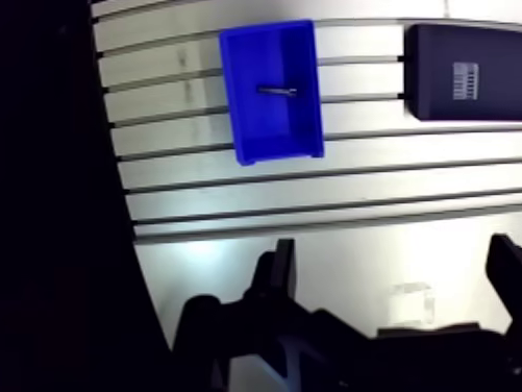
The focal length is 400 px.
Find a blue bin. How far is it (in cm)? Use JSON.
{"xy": [270, 133], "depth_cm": 51.2}
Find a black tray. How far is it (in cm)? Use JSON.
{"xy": [447, 103], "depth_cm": 50.7}
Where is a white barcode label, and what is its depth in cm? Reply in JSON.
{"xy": [464, 81], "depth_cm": 49.6}
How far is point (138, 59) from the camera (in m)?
0.460
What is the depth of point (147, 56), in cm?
45.9
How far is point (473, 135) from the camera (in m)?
0.535
